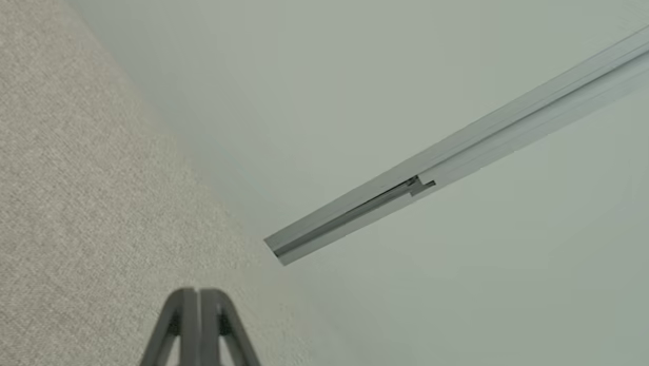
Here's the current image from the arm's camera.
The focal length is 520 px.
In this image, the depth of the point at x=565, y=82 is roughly 71 cm.
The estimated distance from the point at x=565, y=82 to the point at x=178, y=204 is 55 cm.
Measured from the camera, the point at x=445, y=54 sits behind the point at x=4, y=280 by 52 cm.
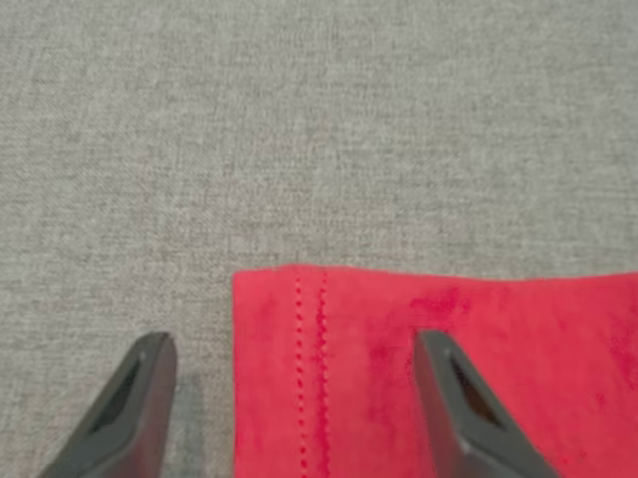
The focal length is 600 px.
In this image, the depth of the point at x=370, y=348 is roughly 12 cm.
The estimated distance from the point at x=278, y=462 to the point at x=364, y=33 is 12 cm.
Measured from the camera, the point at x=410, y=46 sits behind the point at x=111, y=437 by 9 cm.
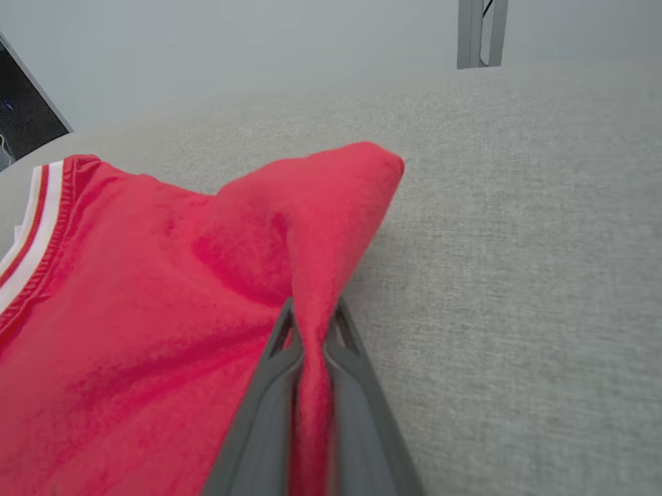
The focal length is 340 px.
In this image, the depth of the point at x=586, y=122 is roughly 20 cm.
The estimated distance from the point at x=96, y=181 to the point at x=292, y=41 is 52 cm.
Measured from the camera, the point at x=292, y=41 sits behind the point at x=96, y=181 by 41 cm.
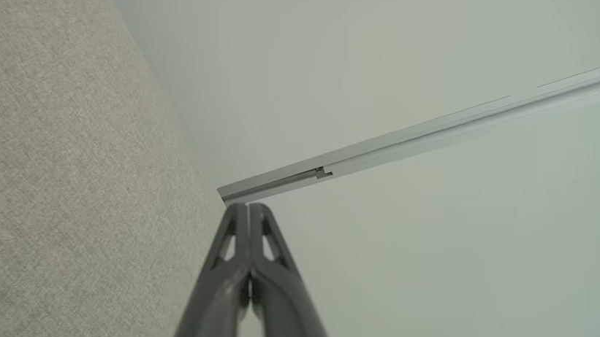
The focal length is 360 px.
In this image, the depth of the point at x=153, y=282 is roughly 24 cm.
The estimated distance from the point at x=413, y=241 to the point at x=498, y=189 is 21 cm.
